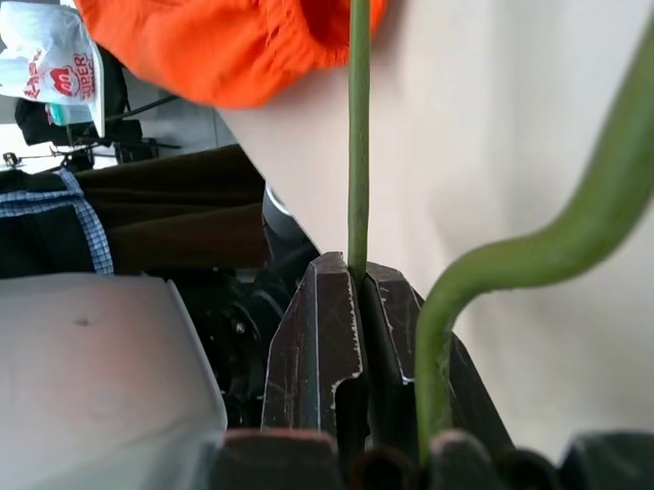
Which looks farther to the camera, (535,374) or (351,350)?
(535,374)

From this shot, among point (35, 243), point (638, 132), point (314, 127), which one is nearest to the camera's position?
point (638, 132)

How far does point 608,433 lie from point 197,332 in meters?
0.29

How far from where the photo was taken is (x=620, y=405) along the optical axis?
0.10 m

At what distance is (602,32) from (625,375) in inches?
3.23

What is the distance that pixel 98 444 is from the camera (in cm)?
20.6

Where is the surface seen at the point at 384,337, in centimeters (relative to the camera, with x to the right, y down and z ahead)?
(1.0, 1.5, 6.3)

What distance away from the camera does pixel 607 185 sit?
0.05 metres

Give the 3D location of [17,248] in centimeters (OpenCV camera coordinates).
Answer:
(-42.9, 0.7, 56.1)

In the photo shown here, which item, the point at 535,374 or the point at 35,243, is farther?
the point at 35,243

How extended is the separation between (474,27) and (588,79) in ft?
0.11

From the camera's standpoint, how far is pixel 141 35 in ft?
0.73

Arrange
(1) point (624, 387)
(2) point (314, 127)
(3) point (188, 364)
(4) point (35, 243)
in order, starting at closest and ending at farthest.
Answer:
(1) point (624, 387)
(2) point (314, 127)
(3) point (188, 364)
(4) point (35, 243)

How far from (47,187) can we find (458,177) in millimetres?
697

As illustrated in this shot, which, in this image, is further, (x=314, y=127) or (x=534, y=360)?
(x=314, y=127)

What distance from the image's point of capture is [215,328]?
1.008 ft

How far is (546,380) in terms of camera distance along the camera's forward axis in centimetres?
11.2

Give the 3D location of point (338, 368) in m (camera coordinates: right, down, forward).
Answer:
(0.002, 0.018, 0.058)

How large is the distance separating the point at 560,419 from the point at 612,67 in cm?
9.1

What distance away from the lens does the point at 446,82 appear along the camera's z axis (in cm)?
12.0

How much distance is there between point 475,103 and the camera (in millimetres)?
115

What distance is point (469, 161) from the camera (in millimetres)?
119

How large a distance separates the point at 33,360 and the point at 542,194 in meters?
0.26
